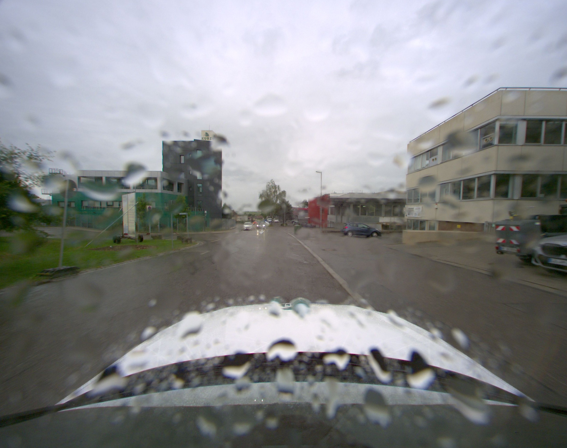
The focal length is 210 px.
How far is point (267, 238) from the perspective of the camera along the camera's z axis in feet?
66.6

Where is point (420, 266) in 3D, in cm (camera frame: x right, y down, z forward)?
(422, 138, 671)

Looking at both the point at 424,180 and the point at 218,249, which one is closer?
the point at 218,249

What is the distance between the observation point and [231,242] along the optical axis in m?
16.7

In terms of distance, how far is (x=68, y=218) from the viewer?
6.89 metres

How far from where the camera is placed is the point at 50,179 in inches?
291

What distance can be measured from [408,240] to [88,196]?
55.5 m

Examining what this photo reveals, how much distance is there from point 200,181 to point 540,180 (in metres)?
53.9

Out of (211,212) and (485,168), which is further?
(211,212)

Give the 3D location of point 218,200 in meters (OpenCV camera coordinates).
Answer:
(-17.28, -5.53, 53.29)

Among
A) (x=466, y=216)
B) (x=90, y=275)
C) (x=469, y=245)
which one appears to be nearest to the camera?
(x=90, y=275)

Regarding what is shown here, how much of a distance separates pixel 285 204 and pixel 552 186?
53390mm

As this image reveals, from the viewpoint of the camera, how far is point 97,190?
41.9 metres

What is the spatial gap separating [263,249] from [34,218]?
885cm

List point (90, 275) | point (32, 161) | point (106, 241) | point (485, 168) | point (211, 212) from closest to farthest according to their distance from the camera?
point (90, 275) → point (32, 161) → point (485, 168) → point (106, 241) → point (211, 212)

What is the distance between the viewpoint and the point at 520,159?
1293cm

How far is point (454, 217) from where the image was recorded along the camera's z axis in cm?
1627

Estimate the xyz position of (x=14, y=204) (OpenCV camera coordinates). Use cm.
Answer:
(-858, -56, 666)

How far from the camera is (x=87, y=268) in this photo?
7536 millimetres

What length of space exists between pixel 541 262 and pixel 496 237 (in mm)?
2133

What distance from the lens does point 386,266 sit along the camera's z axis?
22.1 feet

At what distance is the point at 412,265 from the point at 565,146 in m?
15.2
